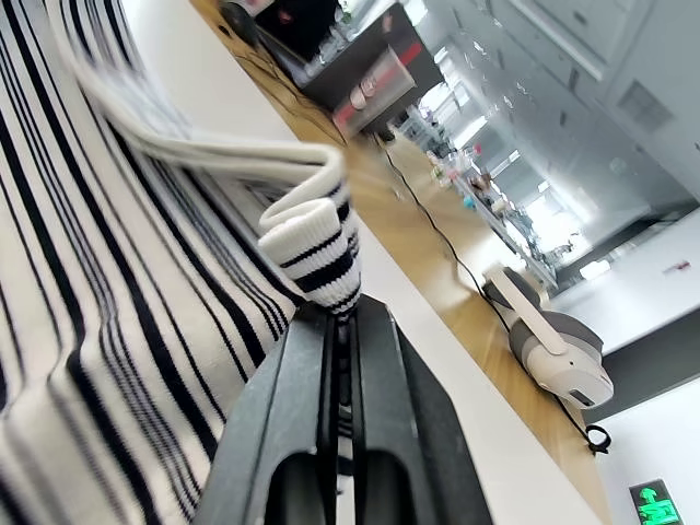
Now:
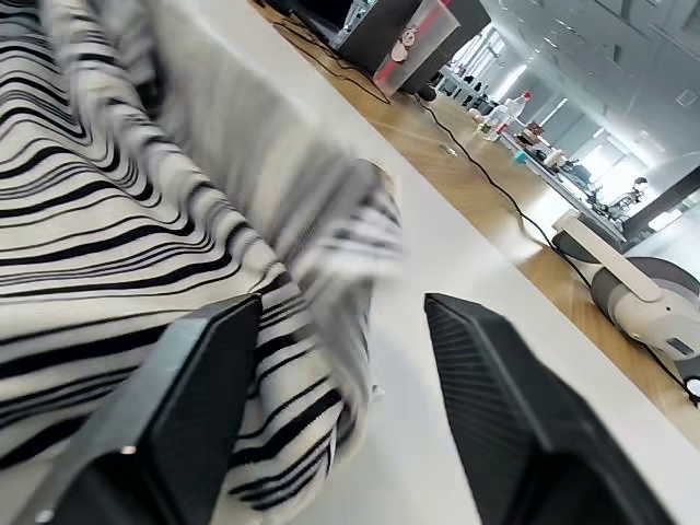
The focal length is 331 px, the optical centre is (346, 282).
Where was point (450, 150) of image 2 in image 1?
[398, 195]
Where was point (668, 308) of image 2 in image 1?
[571, 363]
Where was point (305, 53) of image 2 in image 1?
[265, 89]
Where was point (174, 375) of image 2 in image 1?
on the gripper
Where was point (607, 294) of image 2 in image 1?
[522, 344]
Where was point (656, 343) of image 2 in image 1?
[561, 394]
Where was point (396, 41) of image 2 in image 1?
[357, 89]
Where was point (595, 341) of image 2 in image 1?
[504, 389]
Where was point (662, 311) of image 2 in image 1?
[566, 364]
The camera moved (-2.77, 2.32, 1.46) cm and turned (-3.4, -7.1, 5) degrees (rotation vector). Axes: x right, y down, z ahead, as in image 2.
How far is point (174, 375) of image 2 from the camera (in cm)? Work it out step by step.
Match in image 1: it moves with the camera, so can't triangulate
Estimated depth ~ 5.9 cm
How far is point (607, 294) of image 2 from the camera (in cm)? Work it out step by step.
Match in image 1: (522, 344)
Lens distortion: small
Corrected for the turn = (522, 344) rotated by (3.4, 7.1, -5) degrees = (581, 309)
Disparity in x = 581 - 607 = -26 px
Pixels from centre = 581 - 346 = 235 px
Depth = (focal length * move right - pixels from centre * move ahead) / disparity = (331 * (-2.77) - 235 * 1.46) / (-26) = (-916.87 - 343.1) / (-26) = -1259.97 / (-26) = 48.5 cm
